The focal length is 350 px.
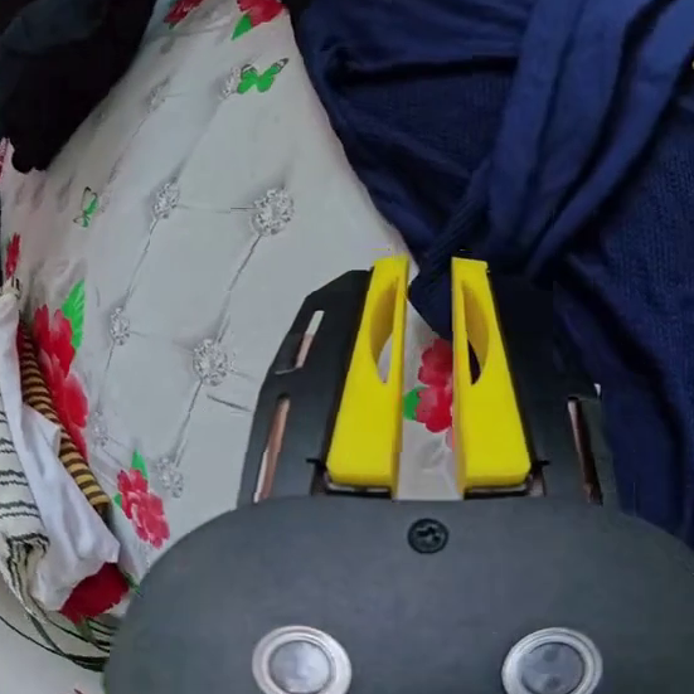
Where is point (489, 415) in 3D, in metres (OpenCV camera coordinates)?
(0.030, 0.016, 0.072)

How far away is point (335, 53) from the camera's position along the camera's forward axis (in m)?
0.194

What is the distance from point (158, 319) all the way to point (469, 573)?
0.304 metres

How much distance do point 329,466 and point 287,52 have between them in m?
0.318

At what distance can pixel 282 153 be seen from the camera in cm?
23.6

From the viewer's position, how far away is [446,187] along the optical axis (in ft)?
0.592

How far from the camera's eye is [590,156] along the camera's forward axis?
0.142 metres

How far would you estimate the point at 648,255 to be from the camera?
13.9 cm

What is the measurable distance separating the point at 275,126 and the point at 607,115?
236 millimetres

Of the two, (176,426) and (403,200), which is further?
(176,426)

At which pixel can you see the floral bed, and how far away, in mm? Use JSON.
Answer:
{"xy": [205, 237], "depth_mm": 265}

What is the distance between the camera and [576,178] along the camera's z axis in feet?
0.480

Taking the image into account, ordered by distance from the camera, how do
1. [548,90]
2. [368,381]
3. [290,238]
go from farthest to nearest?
[290,238], [548,90], [368,381]

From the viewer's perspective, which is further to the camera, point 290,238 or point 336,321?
point 290,238

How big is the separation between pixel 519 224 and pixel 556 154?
48mm

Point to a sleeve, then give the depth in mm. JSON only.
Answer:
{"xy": [596, 74], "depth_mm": 131}

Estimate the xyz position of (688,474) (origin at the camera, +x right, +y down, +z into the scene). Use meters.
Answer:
(0.177, 0.086, 0.132)

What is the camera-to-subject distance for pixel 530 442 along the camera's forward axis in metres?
0.066

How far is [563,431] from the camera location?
6.5 cm
